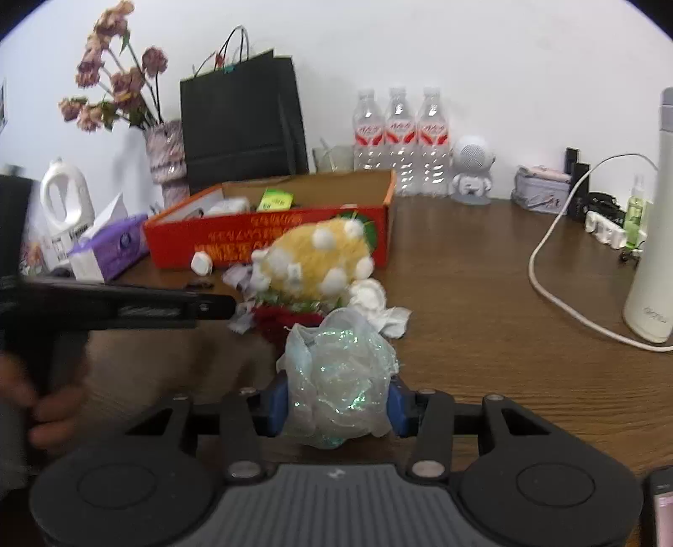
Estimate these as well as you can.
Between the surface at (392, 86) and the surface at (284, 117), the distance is 23cm.
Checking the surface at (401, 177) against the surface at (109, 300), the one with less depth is the surface at (109, 300).
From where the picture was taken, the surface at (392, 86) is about 51cm away.
